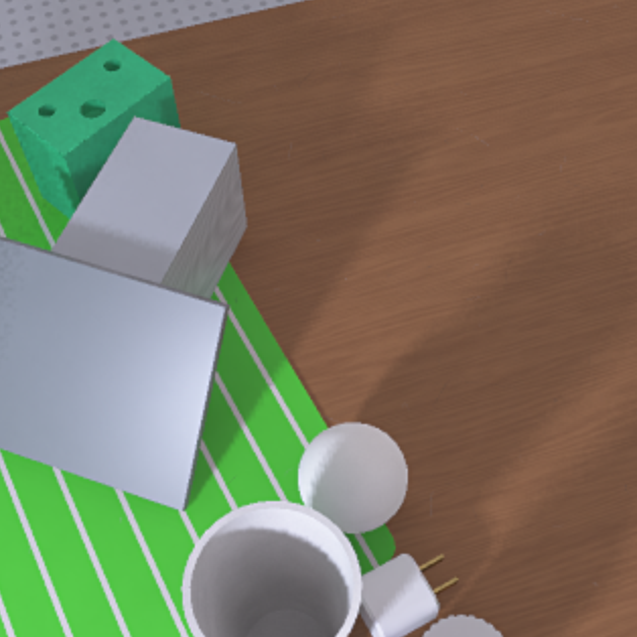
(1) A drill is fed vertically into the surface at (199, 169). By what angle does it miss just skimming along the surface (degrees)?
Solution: 90 degrees
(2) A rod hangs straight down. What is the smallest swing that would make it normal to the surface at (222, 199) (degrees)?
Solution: 90 degrees
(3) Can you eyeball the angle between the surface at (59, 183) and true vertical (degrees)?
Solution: 0 degrees
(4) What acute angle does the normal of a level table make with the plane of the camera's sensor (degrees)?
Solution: 57 degrees
